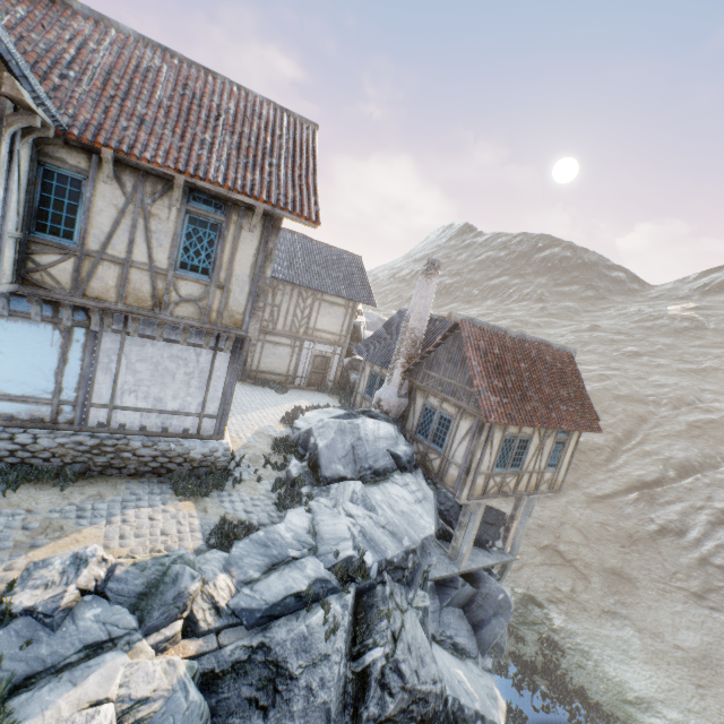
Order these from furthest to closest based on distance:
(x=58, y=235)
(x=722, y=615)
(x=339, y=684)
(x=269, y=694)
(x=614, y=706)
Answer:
1. (x=722, y=615)
2. (x=614, y=706)
3. (x=58, y=235)
4. (x=339, y=684)
5. (x=269, y=694)

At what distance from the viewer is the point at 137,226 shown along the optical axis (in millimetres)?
7430

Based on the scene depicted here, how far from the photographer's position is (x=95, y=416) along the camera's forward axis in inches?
332

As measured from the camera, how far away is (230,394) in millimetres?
9609

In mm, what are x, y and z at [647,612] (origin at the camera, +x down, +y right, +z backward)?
(15434, 17594, -22297)

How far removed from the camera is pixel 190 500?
8.55 metres

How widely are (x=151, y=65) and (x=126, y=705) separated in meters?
11.4

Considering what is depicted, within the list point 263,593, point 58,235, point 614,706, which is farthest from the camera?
point 614,706

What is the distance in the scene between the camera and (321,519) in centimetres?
877

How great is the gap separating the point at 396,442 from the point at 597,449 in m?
32.7

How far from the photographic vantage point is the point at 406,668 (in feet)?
22.3

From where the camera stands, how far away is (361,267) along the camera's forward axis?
78.5 ft

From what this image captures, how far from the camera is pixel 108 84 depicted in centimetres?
726

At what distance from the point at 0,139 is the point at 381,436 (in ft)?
38.0

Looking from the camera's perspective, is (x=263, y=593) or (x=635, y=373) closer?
(x=263, y=593)

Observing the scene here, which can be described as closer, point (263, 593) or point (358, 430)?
point (263, 593)

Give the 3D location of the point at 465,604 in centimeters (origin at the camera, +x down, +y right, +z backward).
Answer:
(952, 406, -1420)

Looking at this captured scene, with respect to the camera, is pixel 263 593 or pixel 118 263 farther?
pixel 118 263

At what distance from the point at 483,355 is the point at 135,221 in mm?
10810

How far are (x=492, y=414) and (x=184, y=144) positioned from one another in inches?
425

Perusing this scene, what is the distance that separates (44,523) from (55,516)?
0.23 meters

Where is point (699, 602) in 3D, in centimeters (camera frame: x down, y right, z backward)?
(1510, 2121, -2273)

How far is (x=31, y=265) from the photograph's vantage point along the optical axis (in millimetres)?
6871
